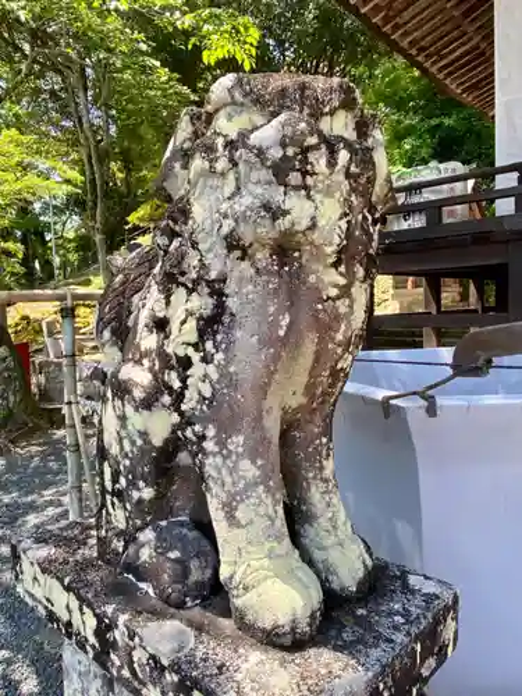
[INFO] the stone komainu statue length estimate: 0.8 m.
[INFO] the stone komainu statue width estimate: 0.4 m.
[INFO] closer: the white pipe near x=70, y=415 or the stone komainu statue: The stone komainu statue.
